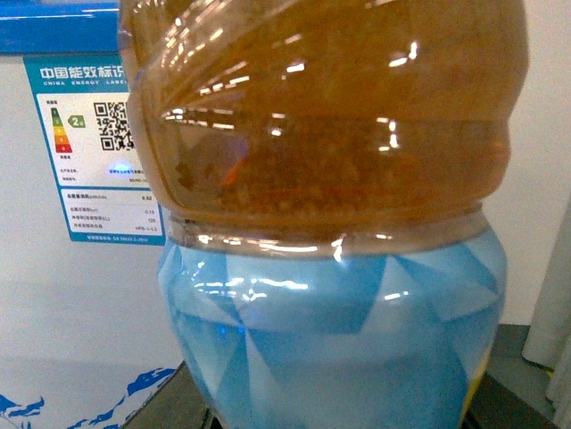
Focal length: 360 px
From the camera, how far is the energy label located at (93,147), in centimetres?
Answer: The camera is 20.5 centimetres from the energy label located at (93,147).
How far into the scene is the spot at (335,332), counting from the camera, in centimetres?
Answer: 7.1 centimetres from the camera.
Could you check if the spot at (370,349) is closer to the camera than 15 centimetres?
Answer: Yes.
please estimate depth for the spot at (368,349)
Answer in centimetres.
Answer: It's about 6.4 centimetres away.
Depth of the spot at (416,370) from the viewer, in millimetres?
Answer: Somewhere near 63 millimetres.
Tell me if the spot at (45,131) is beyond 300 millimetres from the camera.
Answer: No.
